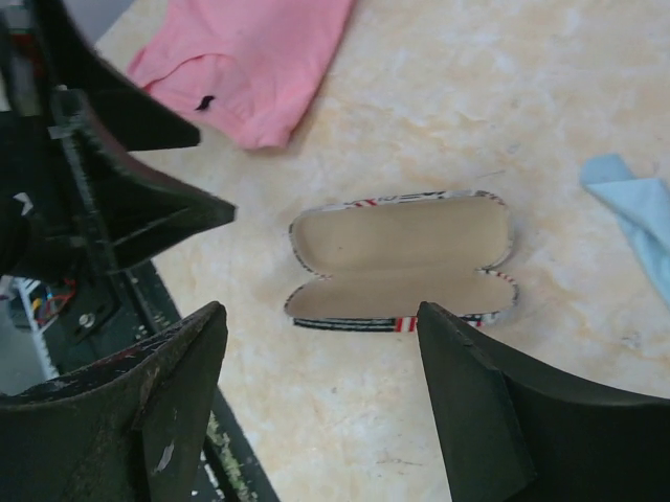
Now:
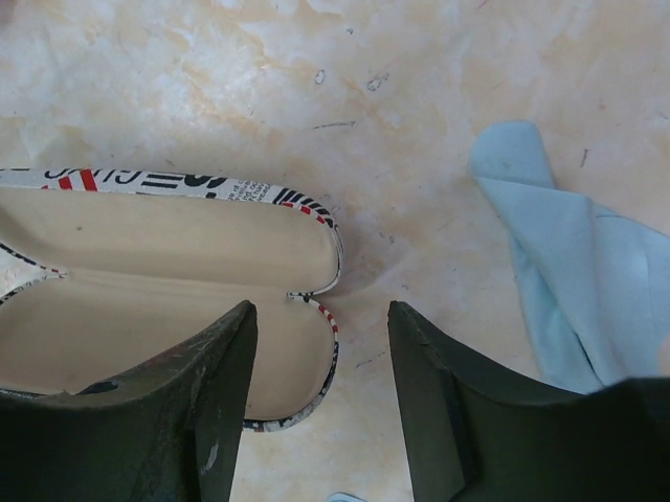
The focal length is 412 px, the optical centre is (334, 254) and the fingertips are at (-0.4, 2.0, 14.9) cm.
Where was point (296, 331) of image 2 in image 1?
[485, 290]
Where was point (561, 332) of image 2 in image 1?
out of view
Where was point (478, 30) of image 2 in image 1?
[569, 114]
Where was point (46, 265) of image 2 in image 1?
[318, 271]
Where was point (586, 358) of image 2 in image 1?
out of view
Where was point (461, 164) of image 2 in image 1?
[575, 183]
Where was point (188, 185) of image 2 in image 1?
[426, 195]
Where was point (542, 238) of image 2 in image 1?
[639, 207]
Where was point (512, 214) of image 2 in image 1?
[616, 200]
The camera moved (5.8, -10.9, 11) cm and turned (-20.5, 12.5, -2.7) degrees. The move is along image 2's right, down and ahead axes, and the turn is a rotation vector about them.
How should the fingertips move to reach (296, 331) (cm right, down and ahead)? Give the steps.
Match in image 1: (485, 290)
Lens distortion: small
Corrected for the turn = (485, 290) rotated by (20.5, -12.5, 2.7) degrees = (393, 146)
Shift in y = 146 - 331 = -185 px
Pixels from centre = 146 - 254 = -108 px
Depth = (focal length × move down - pixels from centre × move ahead) / shift = (412 × (-10.9) - (-108) × 11) / (-185) = (-4490.8 - (-1188)) / (-185) = -3302.8 / (-185) = 17.9 cm
Right of the camera = (x - centre x) × depth / focal length = (296 - 334) × 17.9 / 412 = -1.7 cm
Down from the camera = (y - centre y) × depth / focal length = (331 - 254) × 17.9 / 412 = 3.3 cm
Offset = (right, down, depth) - fingertips = (-1.7, 3.3, 17.9) - (-0.4, 2.0, 14.9) = (-1.3, 1.3, 3.0) cm
Between the fingers? no
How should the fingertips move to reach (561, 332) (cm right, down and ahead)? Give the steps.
Match in image 1: out of view, so can't triangulate
Depth ≈ 16.7 cm
Right of the camera = (x - centre x) × depth / focal length = (561 - 334) × 16.7 / 412 = 9.2 cm
Down from the camera = (y - centre y) × depth / focal length = (332 - 254) × 16.7 / 412 = 3.2 cm
Offset = (right, down, depth) - fingertips = (9.2, 3.2, 16.7) - (-0.4, 2.0, 14.9) = (9.6, 1.2, 1.8) cm
Between the fingers? no
